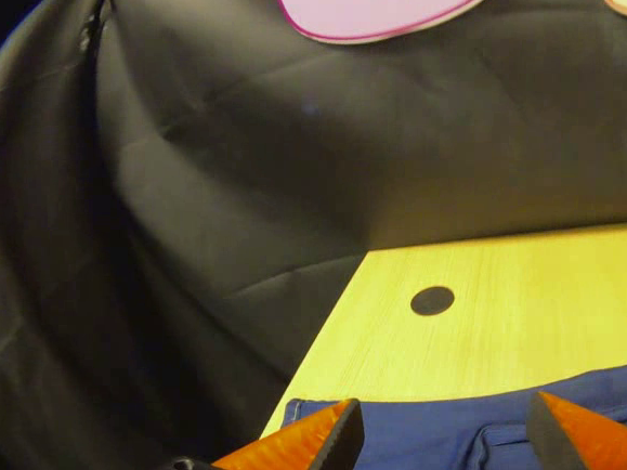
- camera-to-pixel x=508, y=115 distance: 14 inches.
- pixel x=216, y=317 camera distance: 30 inches.
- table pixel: x=613, y=278
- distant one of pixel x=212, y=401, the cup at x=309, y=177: Not in the image.
